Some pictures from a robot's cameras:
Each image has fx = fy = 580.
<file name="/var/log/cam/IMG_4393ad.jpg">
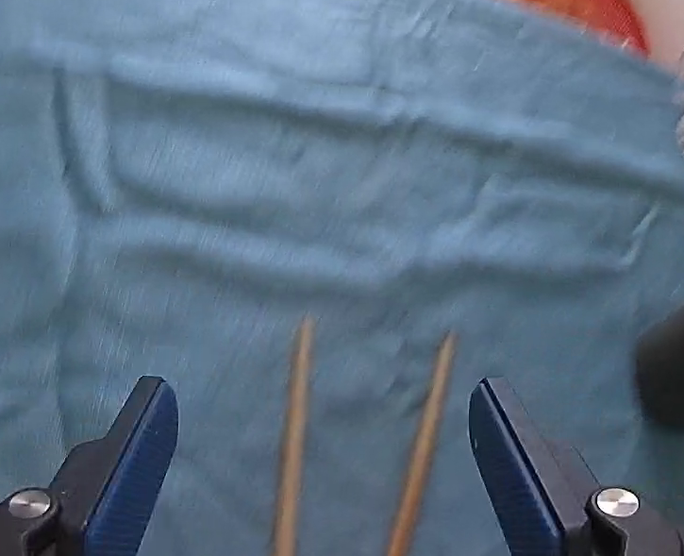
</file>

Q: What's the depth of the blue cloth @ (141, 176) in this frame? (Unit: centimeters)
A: about 28.9 centimetres
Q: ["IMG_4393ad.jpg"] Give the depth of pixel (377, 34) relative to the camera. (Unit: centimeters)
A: about 39.8 centimetres
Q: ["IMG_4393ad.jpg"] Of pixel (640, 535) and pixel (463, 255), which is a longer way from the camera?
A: pixel (463, 255)
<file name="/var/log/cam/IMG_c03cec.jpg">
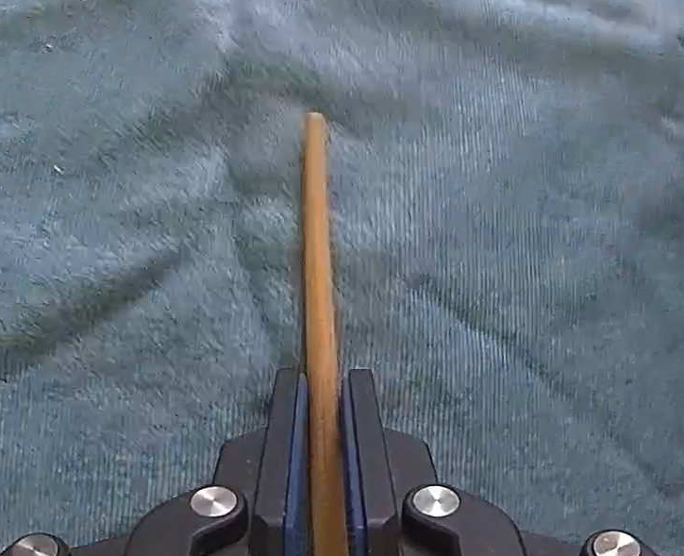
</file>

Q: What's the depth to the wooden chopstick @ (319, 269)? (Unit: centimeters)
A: about 13.5 centimetres
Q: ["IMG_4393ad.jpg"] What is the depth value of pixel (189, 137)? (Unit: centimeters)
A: about 30.9 centimetres
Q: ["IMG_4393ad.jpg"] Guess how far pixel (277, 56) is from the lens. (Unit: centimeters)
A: about 35.8 centimetres
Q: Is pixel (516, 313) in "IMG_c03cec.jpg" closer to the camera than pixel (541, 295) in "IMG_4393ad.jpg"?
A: yes
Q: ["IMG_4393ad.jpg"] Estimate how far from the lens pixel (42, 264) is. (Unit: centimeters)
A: about 25.1 centimetres
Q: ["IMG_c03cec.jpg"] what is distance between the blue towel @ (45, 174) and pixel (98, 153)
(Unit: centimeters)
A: about 1.5 centimetres
